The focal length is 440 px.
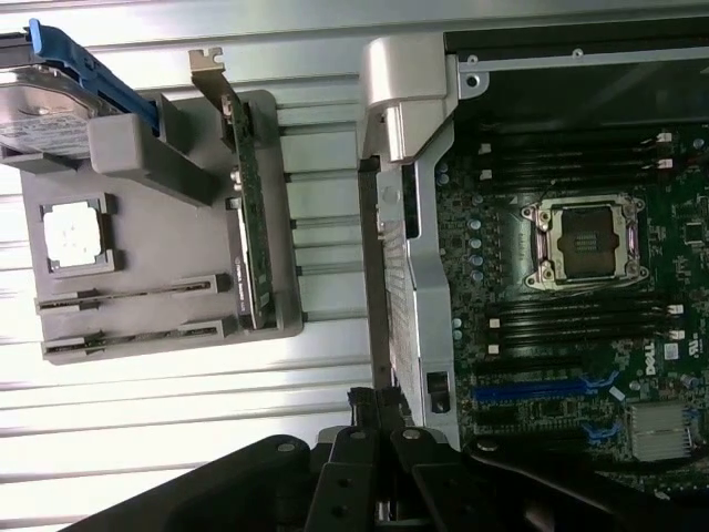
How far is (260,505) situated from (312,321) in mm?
278

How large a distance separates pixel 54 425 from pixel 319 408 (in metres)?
0.230

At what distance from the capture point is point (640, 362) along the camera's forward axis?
358 mm

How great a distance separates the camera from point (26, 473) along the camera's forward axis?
374 mm

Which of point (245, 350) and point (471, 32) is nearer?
point (471, 32)

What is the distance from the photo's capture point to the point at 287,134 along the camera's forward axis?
37.0 centimetres

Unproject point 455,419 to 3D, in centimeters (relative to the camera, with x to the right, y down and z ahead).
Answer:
(4.8, 7.0, 20.5)

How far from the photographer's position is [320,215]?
371 mm

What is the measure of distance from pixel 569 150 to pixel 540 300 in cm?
12.4

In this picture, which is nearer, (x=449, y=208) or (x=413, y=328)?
(x=413, y=328)

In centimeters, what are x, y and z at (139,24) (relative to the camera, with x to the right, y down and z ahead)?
(-18.2, -21.0, 36.6)

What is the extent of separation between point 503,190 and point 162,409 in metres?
0.340

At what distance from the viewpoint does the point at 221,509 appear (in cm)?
8.4

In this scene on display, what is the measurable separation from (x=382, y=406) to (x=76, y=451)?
358 mm

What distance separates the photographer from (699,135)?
0.354 m

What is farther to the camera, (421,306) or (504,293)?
(504,293)

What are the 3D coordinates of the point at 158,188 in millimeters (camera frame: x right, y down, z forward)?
(-125, -53, 278)

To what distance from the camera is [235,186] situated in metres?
0.298

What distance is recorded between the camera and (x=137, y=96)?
0.295m

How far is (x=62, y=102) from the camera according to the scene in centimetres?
24.5

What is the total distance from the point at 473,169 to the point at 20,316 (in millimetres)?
401
